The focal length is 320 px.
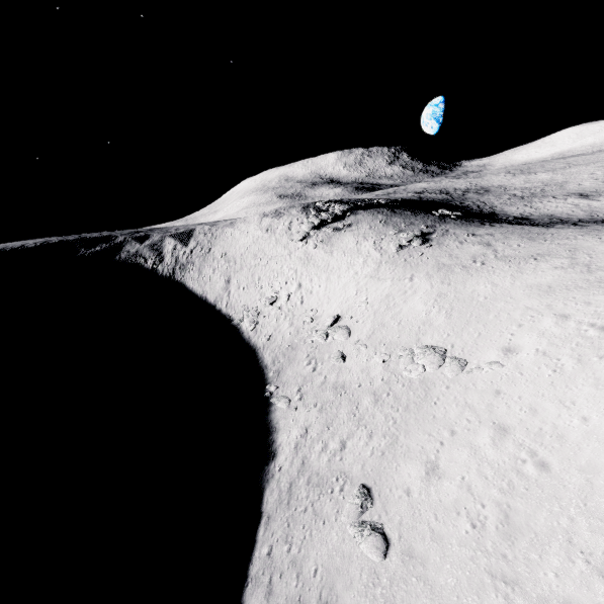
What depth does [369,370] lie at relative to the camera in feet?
73.6

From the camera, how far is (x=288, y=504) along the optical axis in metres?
14.7

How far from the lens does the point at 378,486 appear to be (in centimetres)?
1375

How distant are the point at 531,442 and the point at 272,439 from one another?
13.4 m

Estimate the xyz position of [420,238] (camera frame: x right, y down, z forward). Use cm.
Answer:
(1267, -683, 3513)

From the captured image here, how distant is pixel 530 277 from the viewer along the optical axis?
2264 cm

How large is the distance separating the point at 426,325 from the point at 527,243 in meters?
12.7

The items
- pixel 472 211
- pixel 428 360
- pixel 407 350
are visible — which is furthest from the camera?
pixel 472 211

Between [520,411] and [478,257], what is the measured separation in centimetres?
1803

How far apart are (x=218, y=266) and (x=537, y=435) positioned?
125 feet

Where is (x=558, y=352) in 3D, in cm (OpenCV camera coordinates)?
(1216, 240, 1551)

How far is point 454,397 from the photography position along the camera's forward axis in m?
16.6

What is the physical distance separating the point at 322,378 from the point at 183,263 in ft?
97.4

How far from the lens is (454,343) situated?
20470 mm

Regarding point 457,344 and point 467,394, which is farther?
point 457,344

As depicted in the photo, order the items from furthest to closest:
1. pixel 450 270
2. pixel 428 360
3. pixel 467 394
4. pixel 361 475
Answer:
pixel 450 270
pixel 428 360
pixel 467 394
pixel 361 475

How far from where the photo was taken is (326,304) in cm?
3277

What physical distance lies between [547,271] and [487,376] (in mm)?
10792

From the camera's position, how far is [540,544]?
9.14 m

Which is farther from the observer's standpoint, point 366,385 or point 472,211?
point 472,211

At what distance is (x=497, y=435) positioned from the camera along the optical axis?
13.3 metres

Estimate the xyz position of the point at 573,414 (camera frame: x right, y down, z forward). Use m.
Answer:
(10.24, 4.25, 12.34)

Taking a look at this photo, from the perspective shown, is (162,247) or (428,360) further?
(162,247)
